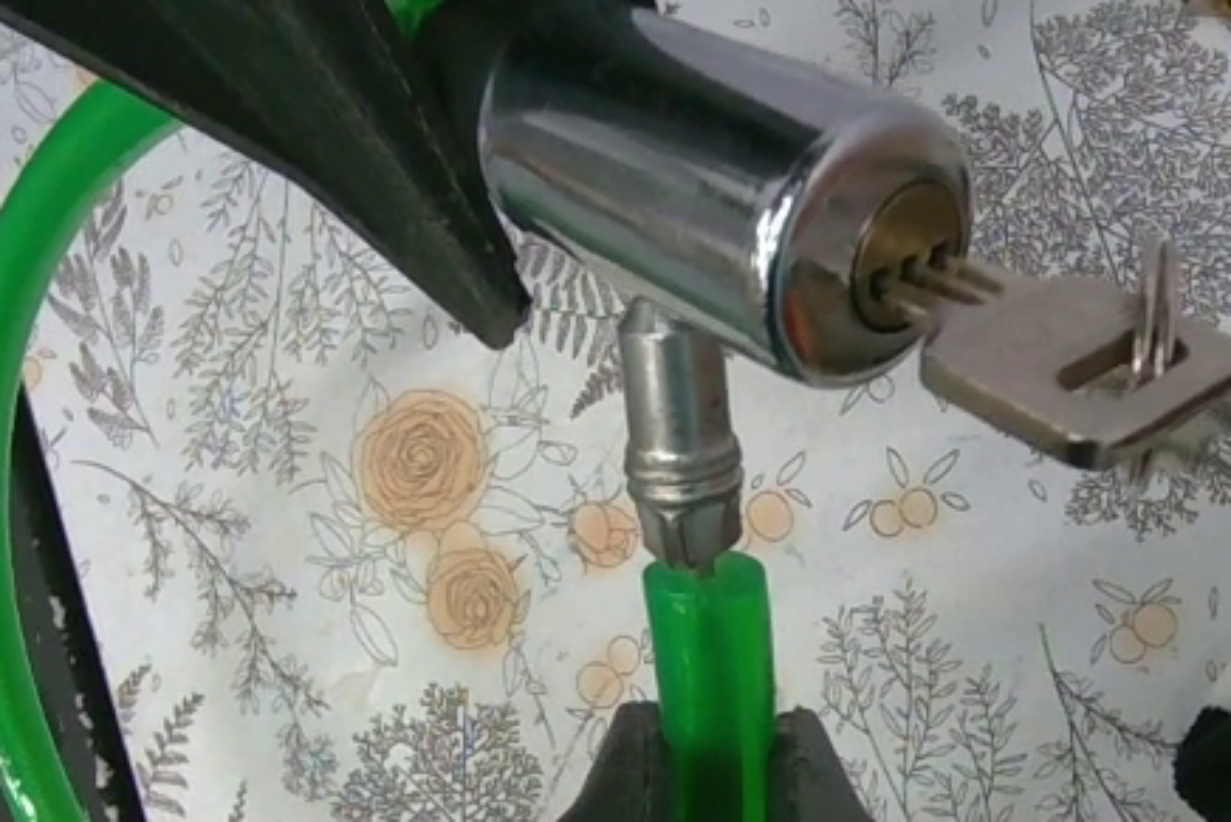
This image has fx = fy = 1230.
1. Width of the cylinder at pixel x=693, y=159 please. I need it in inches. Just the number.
0.8
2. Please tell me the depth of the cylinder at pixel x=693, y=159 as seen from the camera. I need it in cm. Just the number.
8.8
